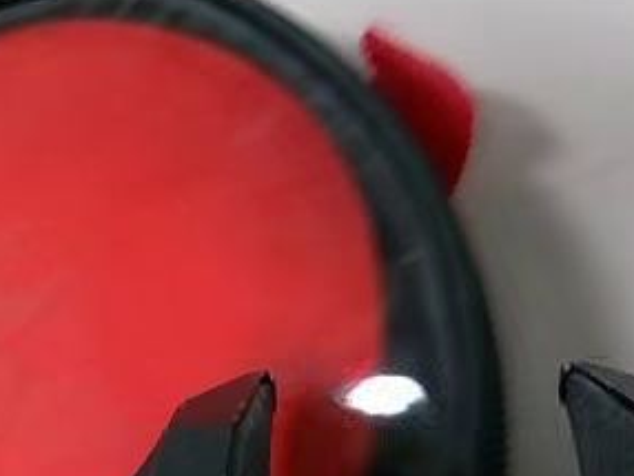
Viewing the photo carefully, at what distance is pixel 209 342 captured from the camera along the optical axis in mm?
113

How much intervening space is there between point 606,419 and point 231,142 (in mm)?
67

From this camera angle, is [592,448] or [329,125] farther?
[329,125]

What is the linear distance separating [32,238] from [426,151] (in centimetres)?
6.0

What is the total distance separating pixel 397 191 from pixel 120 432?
0.048 metres

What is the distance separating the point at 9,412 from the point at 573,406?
75 mm

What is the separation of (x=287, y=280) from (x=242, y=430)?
0.122ft

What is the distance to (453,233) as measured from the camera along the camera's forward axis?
0.110m

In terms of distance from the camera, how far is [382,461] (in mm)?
96

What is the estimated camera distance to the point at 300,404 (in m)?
0.103

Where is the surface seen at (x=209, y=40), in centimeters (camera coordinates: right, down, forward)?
(-1.7, -3.1, 14.1)

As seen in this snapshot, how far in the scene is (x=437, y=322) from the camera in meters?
0.103

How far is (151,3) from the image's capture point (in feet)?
0.497

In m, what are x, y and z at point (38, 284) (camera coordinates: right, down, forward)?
(-0.041, 0.007, 0.128)

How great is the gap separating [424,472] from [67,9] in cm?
10.8

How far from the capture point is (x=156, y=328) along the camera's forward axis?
11.7cm

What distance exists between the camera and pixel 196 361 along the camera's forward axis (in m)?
0.112

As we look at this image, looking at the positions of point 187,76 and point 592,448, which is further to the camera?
point 187,76

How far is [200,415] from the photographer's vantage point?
0.267ft

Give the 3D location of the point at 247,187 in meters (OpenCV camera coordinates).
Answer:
(-0.010, -0.007, 0.123)
